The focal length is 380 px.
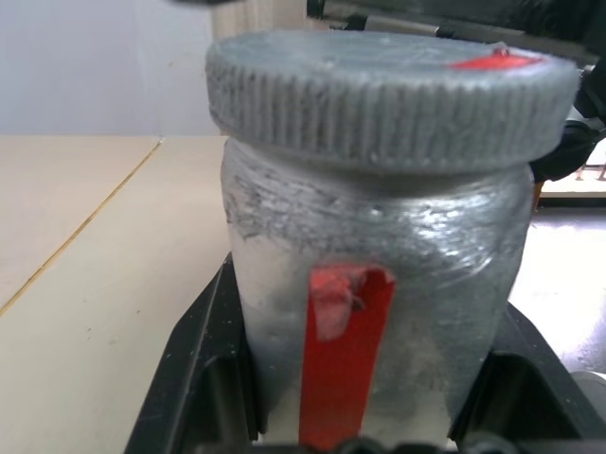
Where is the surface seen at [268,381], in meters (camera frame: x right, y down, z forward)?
(-0.006, 0.025, 0.061)

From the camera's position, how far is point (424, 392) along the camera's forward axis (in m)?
0.06

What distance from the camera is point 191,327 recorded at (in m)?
0.06

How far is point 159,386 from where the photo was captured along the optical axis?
0.05m

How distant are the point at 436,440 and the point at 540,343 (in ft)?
0.08

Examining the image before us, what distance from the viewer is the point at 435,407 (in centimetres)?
6.0

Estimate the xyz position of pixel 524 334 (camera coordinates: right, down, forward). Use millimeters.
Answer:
(37, 18, 62)

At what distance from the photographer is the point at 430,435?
64mm

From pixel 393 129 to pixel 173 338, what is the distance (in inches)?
1.85

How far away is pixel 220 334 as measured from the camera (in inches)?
2.39

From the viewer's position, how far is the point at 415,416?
2.36 inches

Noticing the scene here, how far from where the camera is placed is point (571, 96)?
0.05m

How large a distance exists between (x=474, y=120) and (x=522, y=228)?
0.02m

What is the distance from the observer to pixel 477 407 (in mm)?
64

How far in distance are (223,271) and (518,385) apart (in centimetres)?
5.5

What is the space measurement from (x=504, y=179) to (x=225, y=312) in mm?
50

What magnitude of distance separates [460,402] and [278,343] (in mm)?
33

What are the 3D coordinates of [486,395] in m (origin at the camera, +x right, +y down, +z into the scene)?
(0.031, 0.028, 0.063)
